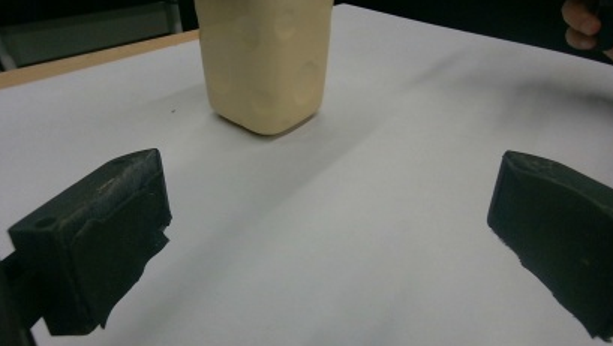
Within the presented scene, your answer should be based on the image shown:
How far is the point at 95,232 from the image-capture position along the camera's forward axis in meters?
0.062

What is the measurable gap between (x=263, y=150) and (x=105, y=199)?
0.624 feet

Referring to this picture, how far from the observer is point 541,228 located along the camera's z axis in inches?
2.76

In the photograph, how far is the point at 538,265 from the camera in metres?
0.072

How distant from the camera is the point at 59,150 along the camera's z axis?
23.8 cm

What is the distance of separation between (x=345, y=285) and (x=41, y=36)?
1.702m

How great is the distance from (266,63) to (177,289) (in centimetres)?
15.0

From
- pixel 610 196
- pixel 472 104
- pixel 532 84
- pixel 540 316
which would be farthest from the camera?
pixel 532 84

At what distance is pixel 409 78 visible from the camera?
0.384m

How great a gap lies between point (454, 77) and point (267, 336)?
14.78 inches

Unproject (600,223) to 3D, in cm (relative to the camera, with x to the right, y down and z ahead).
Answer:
(5.4, 0.9, 5.9)

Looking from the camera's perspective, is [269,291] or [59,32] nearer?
[269,291]

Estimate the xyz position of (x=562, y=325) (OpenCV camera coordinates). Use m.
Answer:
(0.125, 0.075, 0.157)

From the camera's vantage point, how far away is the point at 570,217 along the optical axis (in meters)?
0.064

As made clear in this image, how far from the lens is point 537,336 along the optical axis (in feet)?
0.500

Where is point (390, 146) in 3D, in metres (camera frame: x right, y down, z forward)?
(0.070, -0.022, 0.271)

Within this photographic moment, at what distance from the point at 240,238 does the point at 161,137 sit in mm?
127

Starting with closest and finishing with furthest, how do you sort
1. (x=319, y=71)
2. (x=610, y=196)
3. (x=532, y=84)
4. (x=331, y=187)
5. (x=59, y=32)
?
(x=610, y=196), (x=331, y=187), (x=319, y=71), (x=532, y=84), (x=59, y=32)

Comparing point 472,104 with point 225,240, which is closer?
point 225,240

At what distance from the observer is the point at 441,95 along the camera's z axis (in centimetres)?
35.6

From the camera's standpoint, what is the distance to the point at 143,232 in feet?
0.249

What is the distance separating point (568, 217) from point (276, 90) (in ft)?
0.649

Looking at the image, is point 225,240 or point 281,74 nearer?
point 225,240
